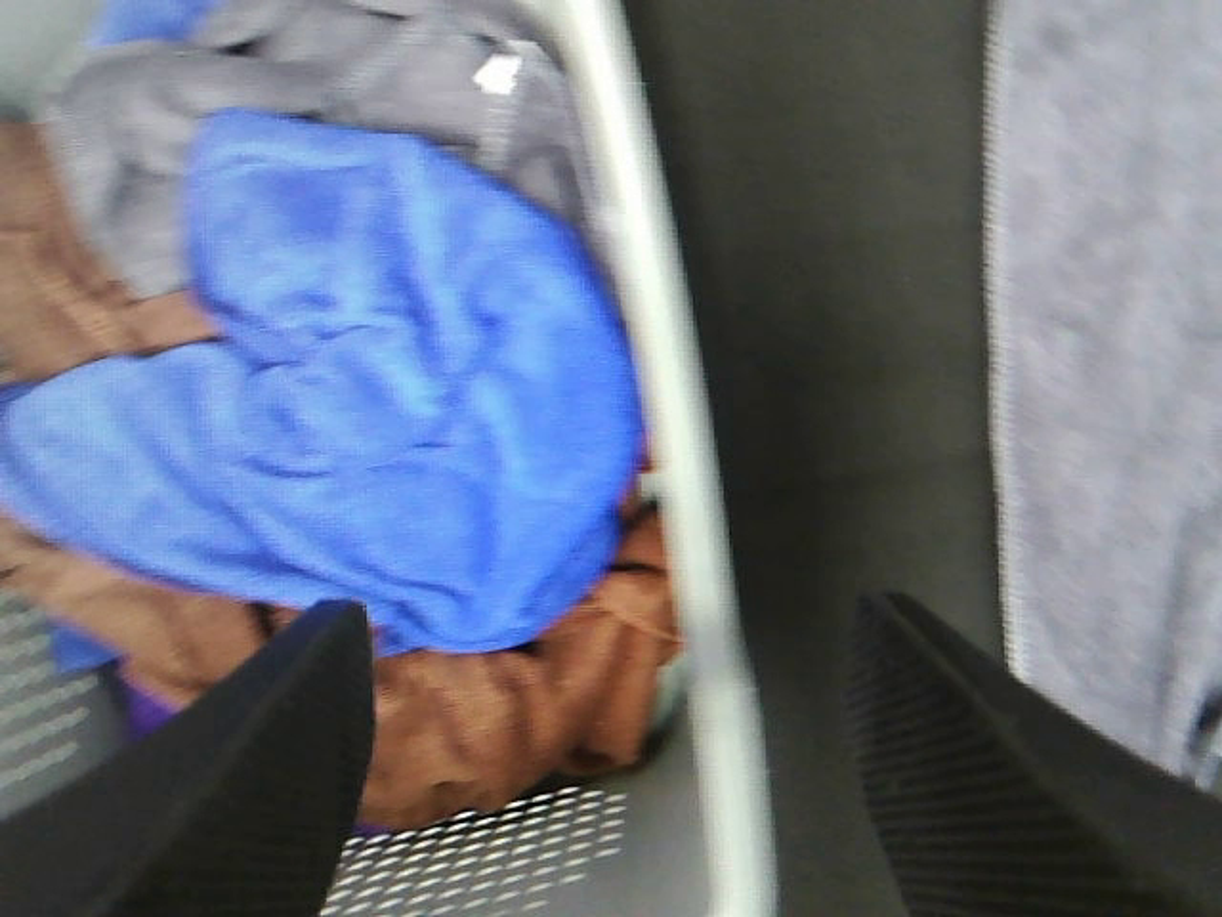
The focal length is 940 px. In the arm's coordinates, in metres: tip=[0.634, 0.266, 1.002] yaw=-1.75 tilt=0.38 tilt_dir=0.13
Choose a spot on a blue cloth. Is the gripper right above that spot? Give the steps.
Blue cloth: at (365, 402)
Where the gripper would land: (667, 498)
Error right in the picture ≈ -0.104 m
Error up in the picture ≈ 0.034 m
Picture right, in the arm's axes = (cos(yaw), sin(yaw)) = (cos(-1.75), sin(-1.75)) = (-0.178, -0.984)
Picture up, in the arm's axes = (-sin(yaw), cos(yaw)) = (0.984, -0.178)
Move = error right · picture right + error up · picture up = -0.104 · (-0.178, -0.984) + 0.034 · (0.984, -0.178) = (0.052, 0.096) m
Goal = tip + move = (0.634, 0.266) + (0.052, 0.096) = (0.686, 0.362) m
Distance to move = √(0.052² + 0.096²) = 0.109 m
Lined up (within 0.02 m)? 0.109 ≥ 0.02, so no
